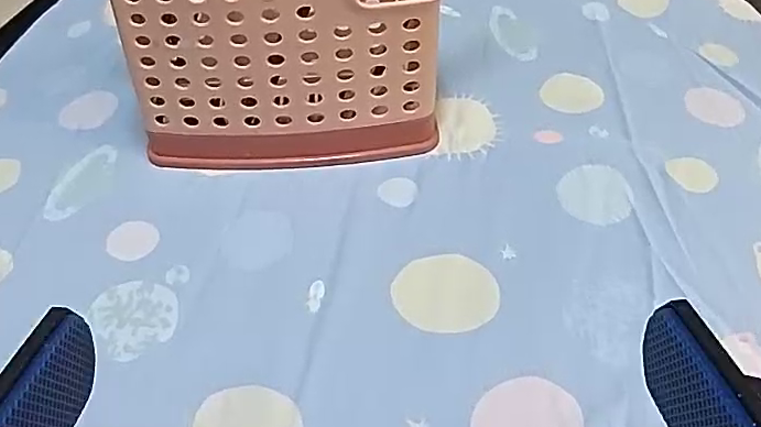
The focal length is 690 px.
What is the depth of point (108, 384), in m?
0.290
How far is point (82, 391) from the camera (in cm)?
10.4
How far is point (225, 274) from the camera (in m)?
0.345
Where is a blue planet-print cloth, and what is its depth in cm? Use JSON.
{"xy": [422, 321], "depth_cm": 31.9}
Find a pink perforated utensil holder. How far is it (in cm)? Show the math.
Pixel: (273, 63)
Opposite edges: (121, 43), (437, 25)
Apparent size = √((437 - 121)² + (43 - 25)²) = 317 px
True size ≈ 17.9 cm
Depth = focal length × true size / apparent size = 690 × 17.9 / 317 = 39.0 cm
